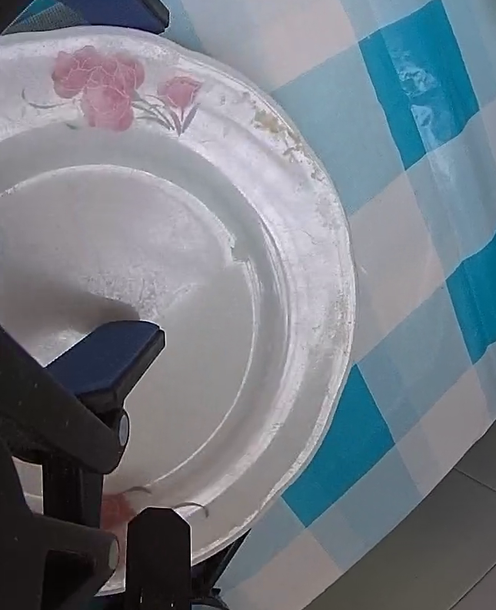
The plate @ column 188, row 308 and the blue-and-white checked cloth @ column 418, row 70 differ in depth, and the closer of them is the plate.
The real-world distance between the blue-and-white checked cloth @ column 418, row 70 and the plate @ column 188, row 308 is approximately 13.4 cm.
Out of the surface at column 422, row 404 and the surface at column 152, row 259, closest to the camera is the surface at column 152, row 259.
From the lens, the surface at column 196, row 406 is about 17.9 cm away.
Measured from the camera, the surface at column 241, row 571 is 23.3 cm away.
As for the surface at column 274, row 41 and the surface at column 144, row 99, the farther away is the surface at column 274, row 41.
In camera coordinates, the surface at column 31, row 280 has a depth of 14.8 cm.
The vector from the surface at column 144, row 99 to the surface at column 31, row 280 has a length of 5.7 cm.
